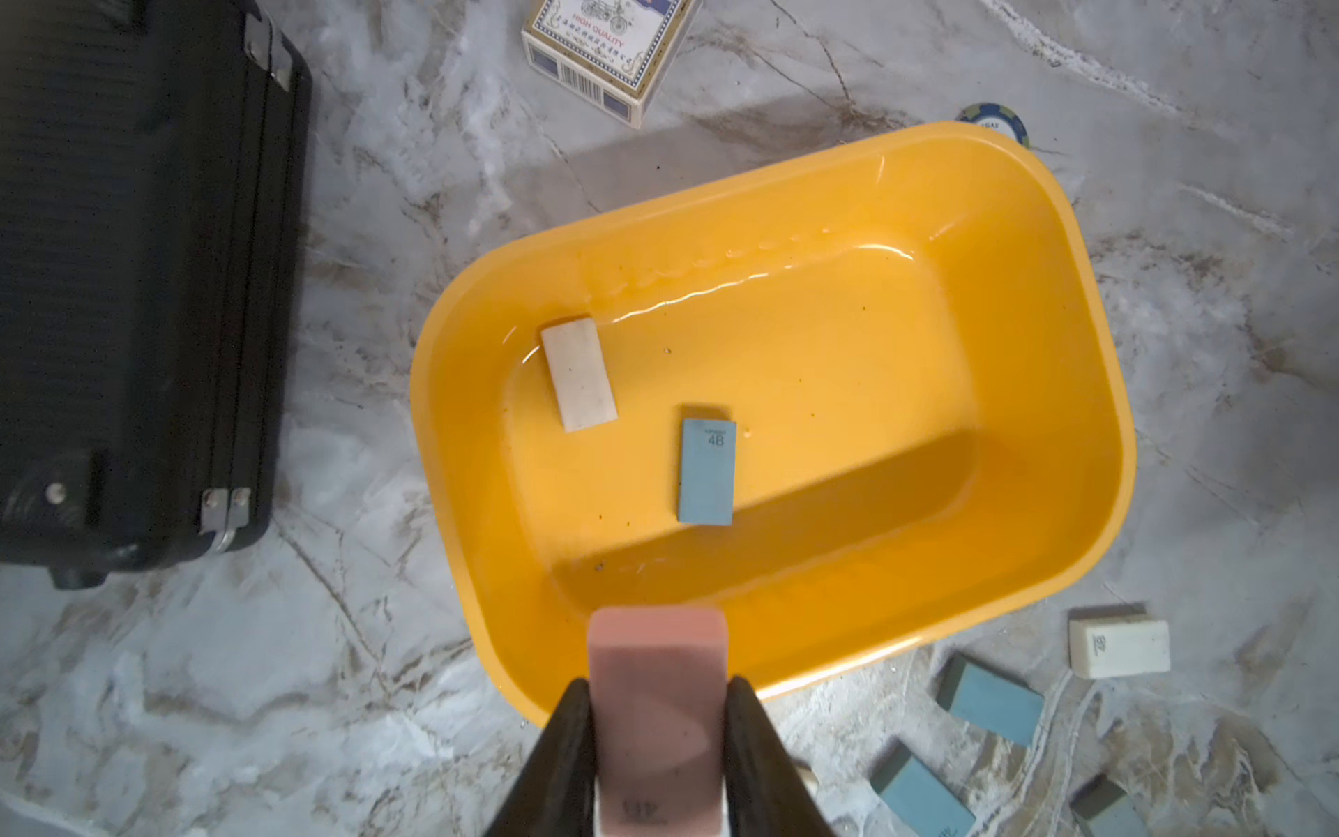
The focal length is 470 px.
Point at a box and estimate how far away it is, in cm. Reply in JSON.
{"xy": [1044, 348], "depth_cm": 18.3}
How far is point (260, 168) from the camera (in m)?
0.188
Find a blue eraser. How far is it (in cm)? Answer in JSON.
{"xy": [707, 471], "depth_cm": 21.0}
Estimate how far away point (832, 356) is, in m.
0.223
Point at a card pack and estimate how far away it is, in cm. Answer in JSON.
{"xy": [607, 51], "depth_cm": 20.5}
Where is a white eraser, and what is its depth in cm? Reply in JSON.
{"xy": [581, 378], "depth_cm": 20.8}
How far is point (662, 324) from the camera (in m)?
0.219
